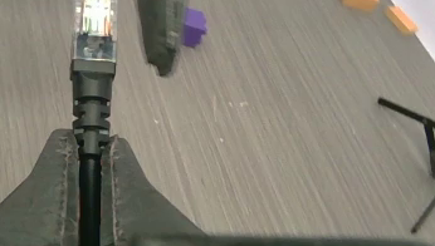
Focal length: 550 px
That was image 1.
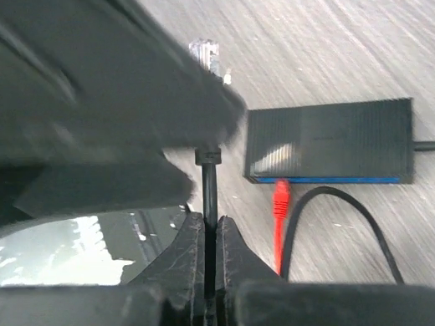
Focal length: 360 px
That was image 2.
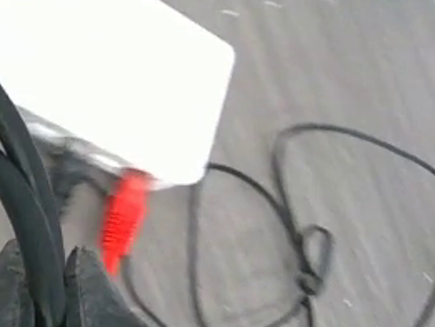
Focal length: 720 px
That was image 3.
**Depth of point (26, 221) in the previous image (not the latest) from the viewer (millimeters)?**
144 millimeters

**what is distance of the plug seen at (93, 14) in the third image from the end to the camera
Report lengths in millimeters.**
135 millimeters

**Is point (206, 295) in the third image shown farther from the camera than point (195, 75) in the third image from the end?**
no

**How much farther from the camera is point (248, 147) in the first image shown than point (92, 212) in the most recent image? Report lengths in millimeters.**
296 millimeters

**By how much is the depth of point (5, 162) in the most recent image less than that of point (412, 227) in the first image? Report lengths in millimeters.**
516 millimeters

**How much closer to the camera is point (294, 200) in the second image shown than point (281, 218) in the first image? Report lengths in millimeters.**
231 millimeters

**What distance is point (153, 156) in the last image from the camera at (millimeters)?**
288 millimeters

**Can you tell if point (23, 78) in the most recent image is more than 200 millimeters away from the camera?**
yes

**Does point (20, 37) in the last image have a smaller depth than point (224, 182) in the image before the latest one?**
yes

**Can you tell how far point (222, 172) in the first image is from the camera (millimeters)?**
559 millimeters

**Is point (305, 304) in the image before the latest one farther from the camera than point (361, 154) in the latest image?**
no

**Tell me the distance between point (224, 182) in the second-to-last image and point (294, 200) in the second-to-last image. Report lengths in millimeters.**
73 millimeters

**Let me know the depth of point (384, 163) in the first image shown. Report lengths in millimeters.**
680 millimeters

